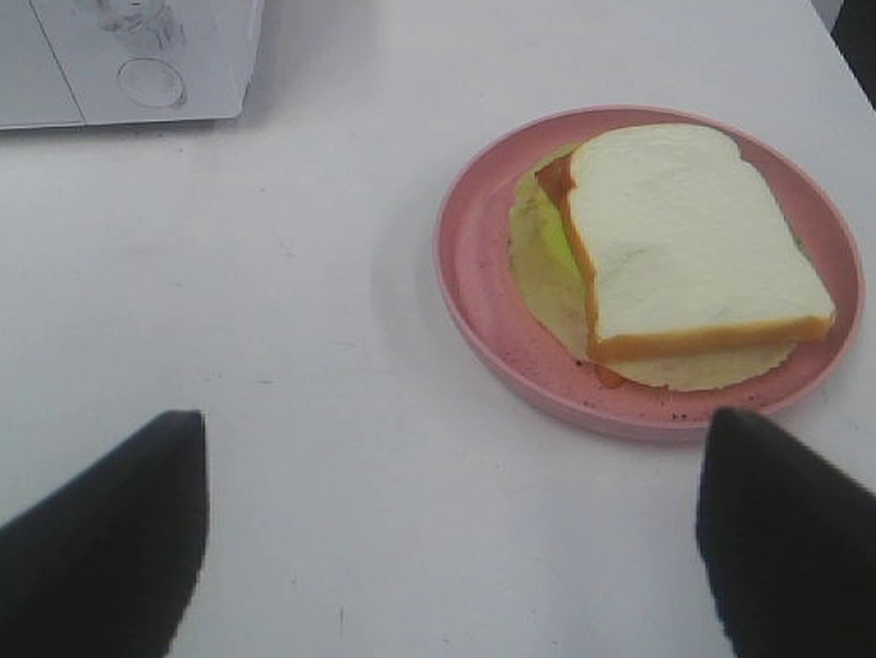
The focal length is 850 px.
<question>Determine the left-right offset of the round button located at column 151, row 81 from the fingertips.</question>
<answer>16.7 centimetres to the left.</answer>
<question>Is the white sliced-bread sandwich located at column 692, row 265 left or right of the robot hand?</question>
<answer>Right.</answer>
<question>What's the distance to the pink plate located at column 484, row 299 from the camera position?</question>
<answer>44.0 centimetres.</answer>
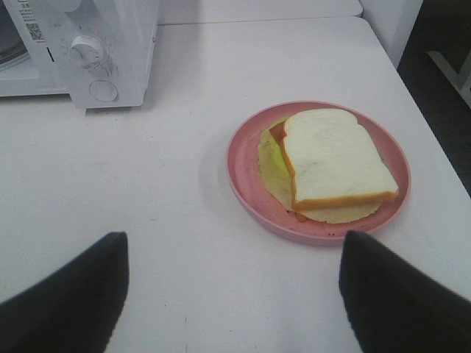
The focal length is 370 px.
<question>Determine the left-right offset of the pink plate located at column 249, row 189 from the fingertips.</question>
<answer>2.2 centimetres to the right.</answer>
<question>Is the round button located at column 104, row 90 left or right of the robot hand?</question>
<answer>Left.</answer>
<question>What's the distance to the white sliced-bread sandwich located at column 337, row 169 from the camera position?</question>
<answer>39.8 centimetres.</answer>
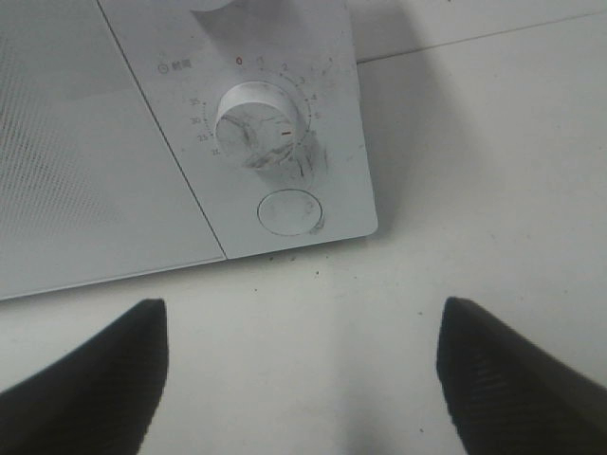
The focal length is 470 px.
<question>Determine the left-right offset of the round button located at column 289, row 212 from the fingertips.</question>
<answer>0.5 centimetres to the left.</answer>
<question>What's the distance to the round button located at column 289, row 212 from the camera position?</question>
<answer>26.2 centimetres.</answer>
